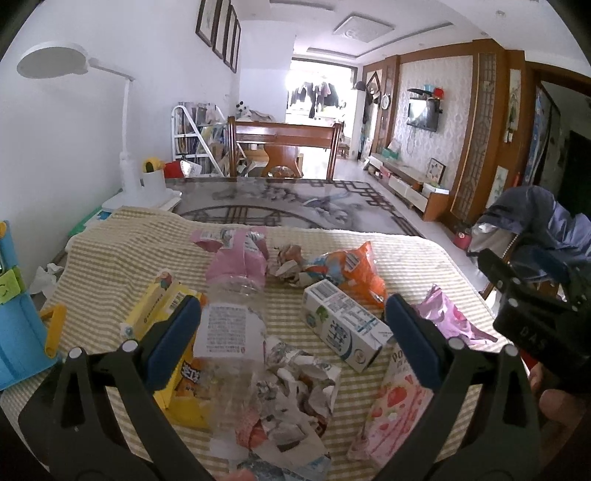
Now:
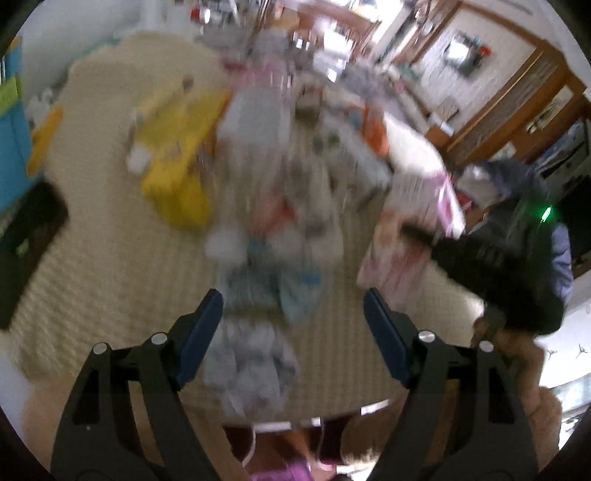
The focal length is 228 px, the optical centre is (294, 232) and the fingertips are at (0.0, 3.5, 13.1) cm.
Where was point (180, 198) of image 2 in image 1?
[177, 414]
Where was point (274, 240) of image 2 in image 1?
[256, 451]
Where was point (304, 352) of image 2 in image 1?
out of view
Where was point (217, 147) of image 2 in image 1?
[199, 363]
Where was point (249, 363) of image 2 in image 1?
out of view
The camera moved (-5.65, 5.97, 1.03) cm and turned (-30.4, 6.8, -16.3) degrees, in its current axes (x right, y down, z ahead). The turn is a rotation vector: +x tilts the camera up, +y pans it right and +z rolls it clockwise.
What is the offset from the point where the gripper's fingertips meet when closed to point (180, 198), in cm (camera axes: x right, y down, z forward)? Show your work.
In image 1: (177, 414)
Lens distortion: too large to triangulate
Depth ≈ 14.5 cm
Right of the camera ≈ -8.0 cm
Down from the camera ≈ -2.3 cm
From the fingertips = (right, down, depth) - fingertips = (-8.0, -2.3, 14.5) - (0.0, 3.5, 13.1) = (-8.0, -5.8, 1.4) cm
Would closing now pinch that exact spot? no
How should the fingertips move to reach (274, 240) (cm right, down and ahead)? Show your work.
In image 1: (256, 451)
Lens distortion: too large to triangulate
Depth ≈ 13.1 cm
Right of the camera = (x - centre x) × depth / focal length = (274 - 294) × 13.1 / 228 = -1.1 cm
Down from the camera = (y - centre y) × depth / focal length = (240 - 232) × 13.1 / 228 = 0.5 cm
From the fingertips = (right, down, depth) - fingertips = (-1.1, 0.5, 13.1) - (0.0, 3.5, 13.1) = (-1.1, -3.0, 0.0) cm
Would closing now pinch that exact spot? no
